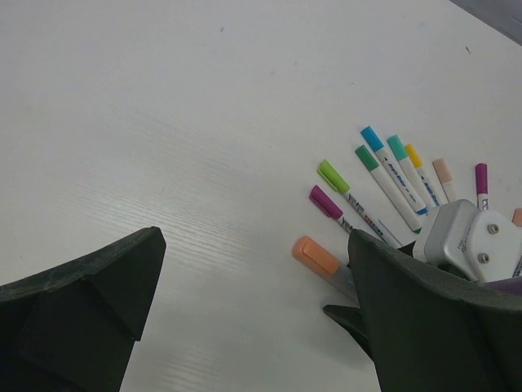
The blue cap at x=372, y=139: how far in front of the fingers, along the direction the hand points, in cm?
Approximately 20.9 cm.
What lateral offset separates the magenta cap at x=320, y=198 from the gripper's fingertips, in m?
Right by 0.061 m.
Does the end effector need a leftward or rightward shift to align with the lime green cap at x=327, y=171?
Right.
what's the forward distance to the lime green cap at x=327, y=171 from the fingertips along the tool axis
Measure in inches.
Approximately 6.2 in.
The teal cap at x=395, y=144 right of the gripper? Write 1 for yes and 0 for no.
1
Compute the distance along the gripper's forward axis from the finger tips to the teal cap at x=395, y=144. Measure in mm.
Approximately 211 mm.
